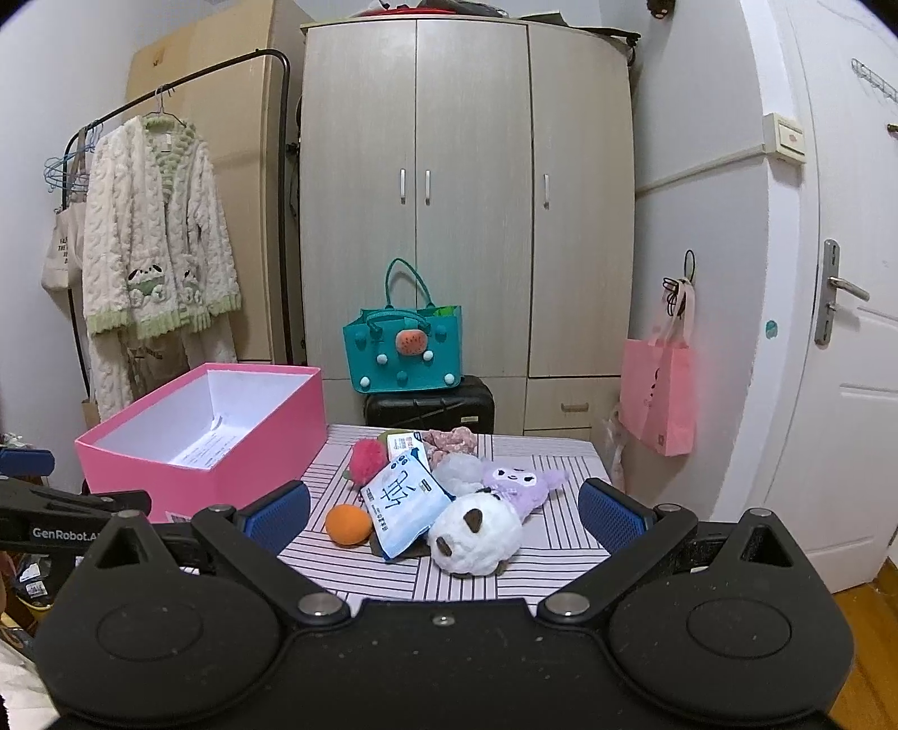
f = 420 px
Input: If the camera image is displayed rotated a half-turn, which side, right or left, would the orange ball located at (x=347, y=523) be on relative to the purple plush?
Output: right
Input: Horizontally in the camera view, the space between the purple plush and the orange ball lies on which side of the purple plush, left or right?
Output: left
